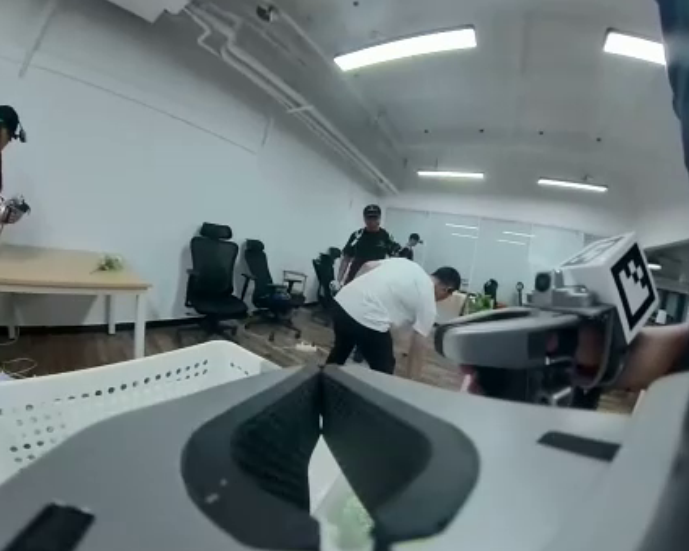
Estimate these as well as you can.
Point [313, 252] appears at a camera distance of 4.12 meters.
Between point [506, 128] and point [208, 284], the lens is nearest to point [208, 284].
The distance from the camera to point [436, 138] is 4.41 meters.
The depth offset of point [234, 177] relative to point [124, 252] is 0.82 meters.
